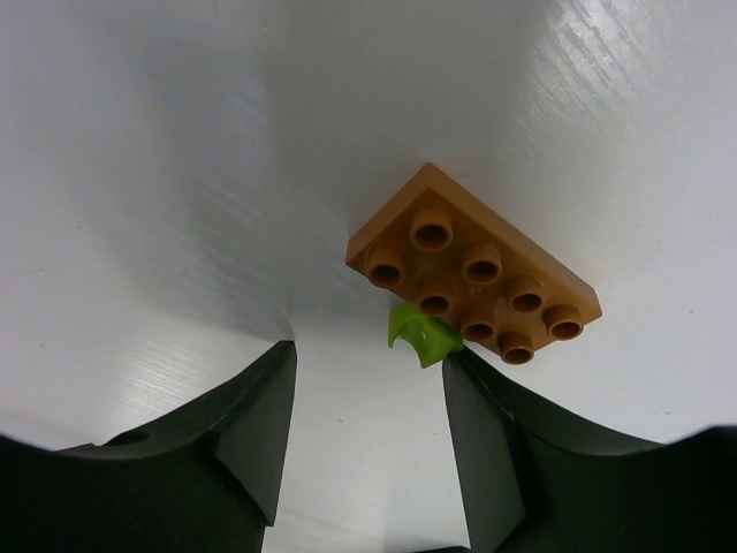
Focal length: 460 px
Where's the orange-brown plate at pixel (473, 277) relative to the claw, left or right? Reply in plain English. Going by the photo, right.
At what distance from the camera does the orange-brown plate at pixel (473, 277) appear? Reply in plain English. Roughly 0.105 meters.
